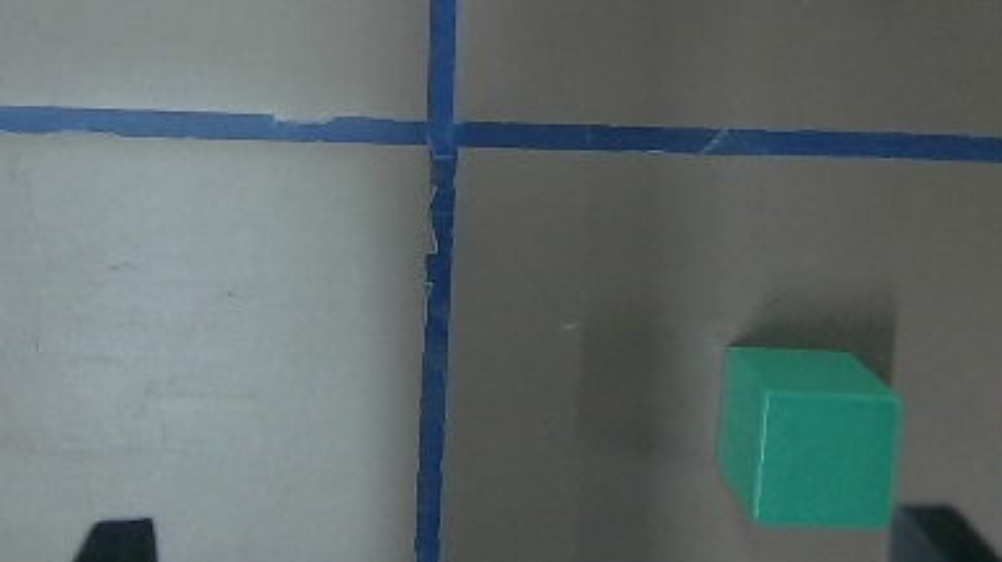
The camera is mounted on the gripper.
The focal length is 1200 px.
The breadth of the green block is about 6.6 cm.
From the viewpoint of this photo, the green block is 42.0 cm away.
